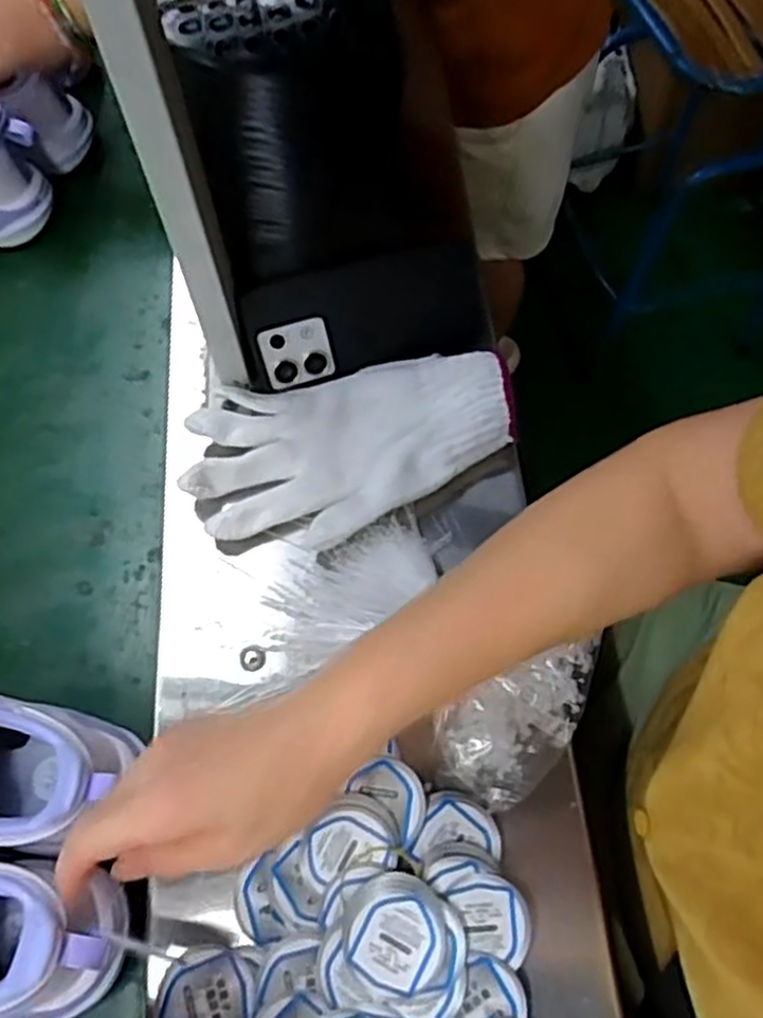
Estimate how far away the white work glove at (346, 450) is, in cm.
50.4
